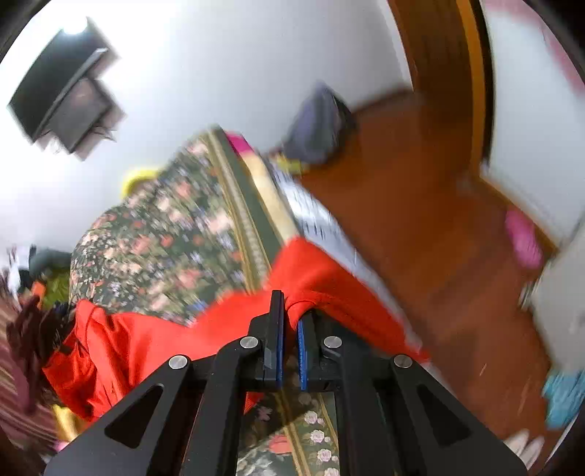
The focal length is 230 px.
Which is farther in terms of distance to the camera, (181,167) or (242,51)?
(242,51)

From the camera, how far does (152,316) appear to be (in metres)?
0.258

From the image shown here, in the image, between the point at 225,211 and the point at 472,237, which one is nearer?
the point at 225,211

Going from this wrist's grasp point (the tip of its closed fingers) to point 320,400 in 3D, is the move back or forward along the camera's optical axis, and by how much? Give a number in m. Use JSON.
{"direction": "forward", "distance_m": 0.030}

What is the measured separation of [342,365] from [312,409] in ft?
0.453

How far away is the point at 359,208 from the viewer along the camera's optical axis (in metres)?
0.993

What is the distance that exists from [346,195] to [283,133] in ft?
2.087

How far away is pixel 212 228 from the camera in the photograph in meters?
0.448

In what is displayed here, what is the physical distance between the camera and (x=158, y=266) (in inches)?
16.39

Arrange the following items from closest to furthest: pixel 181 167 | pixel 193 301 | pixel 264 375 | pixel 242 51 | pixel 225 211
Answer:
pixel 264 375 < pixel 193 301 < pixel 225 211 < pixel 181 167 < pixel 242 51

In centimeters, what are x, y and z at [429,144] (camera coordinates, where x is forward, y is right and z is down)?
(104.0, 84.7, -58.5)

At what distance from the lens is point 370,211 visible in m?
0.963

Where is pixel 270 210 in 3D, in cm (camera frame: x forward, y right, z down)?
(45.4, -3.1, -6.7)

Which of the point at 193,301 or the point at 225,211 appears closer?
the point at 193,301

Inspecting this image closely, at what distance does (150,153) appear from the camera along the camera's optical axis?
108.9 cm

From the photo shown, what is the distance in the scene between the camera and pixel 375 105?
1.422 meters

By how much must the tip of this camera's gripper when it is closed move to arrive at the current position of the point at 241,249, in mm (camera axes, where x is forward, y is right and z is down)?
(248, -75, -27)

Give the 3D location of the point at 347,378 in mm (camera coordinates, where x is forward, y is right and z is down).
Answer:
(56, 18, 39)

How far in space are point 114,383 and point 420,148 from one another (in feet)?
4.904

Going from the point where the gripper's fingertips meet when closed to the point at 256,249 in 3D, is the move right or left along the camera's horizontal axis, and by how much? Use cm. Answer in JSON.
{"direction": "left", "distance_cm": 4.9}

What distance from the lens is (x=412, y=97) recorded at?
1380 mm

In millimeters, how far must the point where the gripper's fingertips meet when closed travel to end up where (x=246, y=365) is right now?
63

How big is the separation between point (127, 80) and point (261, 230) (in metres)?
1.220

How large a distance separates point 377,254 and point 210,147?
0.712 metres

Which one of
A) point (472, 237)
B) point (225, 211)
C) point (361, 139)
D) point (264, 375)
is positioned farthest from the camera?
point (361, 139)

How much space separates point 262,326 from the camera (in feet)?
0.290

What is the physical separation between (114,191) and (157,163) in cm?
35.3
